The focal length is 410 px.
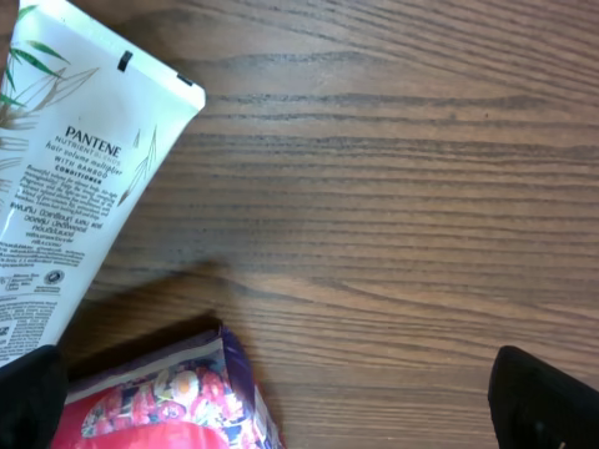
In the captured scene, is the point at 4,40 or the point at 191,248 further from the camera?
the point at 191,248

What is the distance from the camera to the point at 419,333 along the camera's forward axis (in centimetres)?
26.2

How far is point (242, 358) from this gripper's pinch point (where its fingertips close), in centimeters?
12.8

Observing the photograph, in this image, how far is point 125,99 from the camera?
156mm

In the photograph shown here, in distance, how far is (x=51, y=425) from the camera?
0.087m

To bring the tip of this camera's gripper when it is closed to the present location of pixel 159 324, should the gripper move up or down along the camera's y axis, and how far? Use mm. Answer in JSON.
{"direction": "down", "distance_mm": 21}

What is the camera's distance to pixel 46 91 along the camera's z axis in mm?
136

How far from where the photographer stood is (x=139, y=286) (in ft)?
0.682

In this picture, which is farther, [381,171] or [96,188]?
[381,171]

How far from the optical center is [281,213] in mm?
213

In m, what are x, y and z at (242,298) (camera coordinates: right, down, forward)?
(-0.032, 0.041, 0.224)

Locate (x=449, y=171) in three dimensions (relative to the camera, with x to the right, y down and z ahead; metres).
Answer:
(0.082, -0.029, 0.227)

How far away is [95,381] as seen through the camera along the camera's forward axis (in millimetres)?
195

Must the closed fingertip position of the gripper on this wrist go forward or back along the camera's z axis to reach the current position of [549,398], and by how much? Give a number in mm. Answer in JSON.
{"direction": "back", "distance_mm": 19}

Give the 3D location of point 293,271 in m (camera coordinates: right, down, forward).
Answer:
(-0.004, 0.026, 0.226)

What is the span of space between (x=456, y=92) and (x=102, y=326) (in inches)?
8.75

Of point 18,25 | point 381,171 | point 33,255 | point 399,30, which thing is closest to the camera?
point 18,25

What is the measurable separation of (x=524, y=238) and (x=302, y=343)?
0.149 m

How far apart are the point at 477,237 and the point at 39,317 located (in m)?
0.235

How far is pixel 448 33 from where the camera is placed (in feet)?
0.660

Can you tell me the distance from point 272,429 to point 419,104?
191mm

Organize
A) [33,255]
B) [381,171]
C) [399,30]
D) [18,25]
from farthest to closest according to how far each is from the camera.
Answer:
[381,171], [399,30], [33,255], [18,25]

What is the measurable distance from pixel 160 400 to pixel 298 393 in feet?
0.348

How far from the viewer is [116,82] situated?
6.03 inches

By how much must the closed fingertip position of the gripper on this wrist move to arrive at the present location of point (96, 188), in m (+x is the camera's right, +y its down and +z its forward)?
(-0.075, -0.048, 0.064)

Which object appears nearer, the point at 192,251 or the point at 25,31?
the point at 25,31
